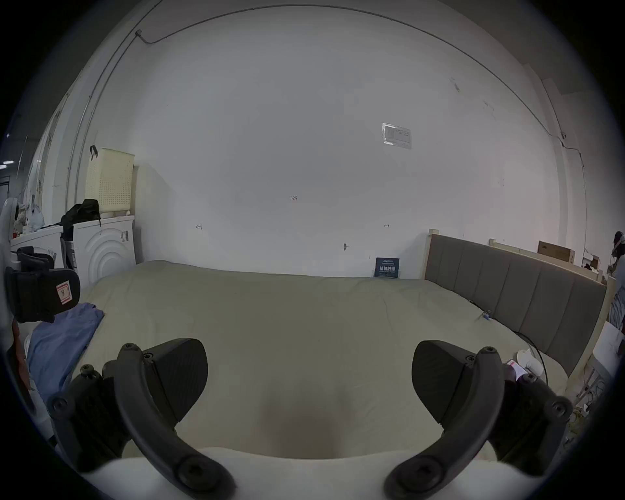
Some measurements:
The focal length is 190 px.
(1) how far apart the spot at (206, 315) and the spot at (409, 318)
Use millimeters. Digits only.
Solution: 739
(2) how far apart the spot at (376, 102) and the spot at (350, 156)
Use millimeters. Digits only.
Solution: 492
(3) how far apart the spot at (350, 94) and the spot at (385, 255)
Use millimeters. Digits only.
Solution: 1136
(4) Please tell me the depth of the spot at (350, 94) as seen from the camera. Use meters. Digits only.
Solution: 0.95
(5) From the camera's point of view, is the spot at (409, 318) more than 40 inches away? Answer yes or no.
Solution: no
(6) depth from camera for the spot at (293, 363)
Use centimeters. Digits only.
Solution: 40
